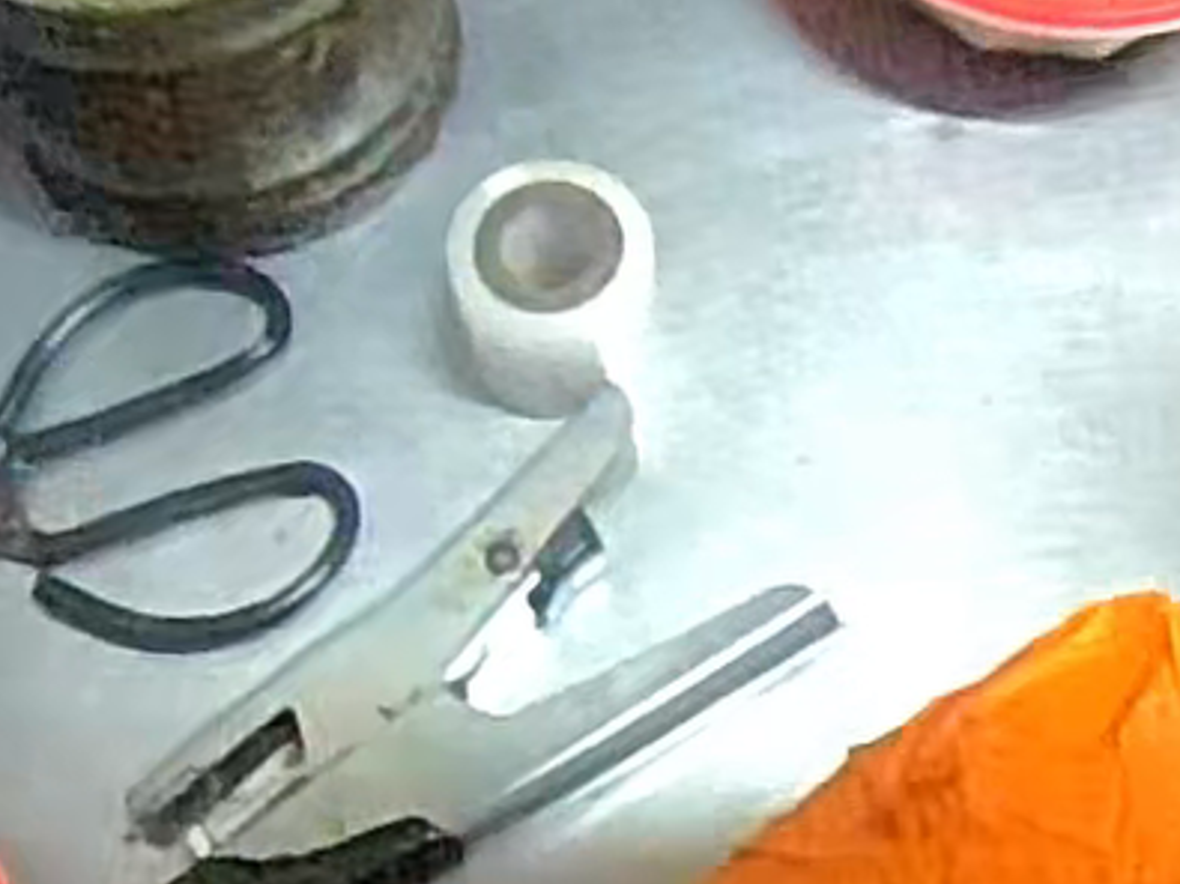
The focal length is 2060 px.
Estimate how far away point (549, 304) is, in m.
0.538
